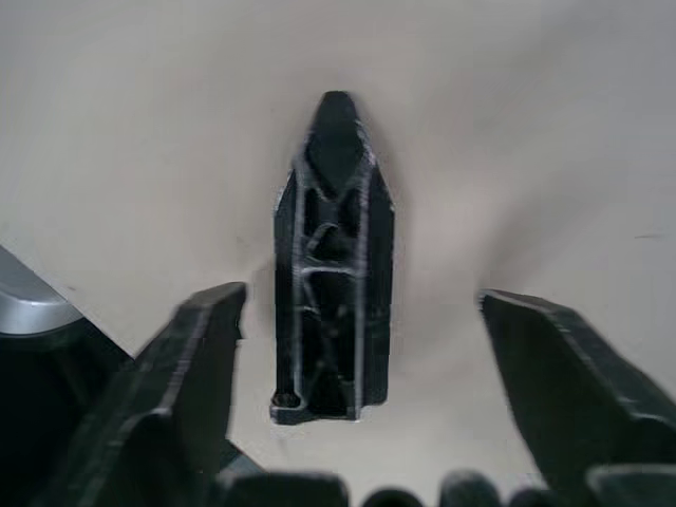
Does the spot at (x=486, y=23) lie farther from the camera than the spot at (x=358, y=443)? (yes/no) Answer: no
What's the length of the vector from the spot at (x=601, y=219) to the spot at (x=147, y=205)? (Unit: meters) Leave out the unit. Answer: 0.106
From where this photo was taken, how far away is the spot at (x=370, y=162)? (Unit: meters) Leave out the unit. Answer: 0.086
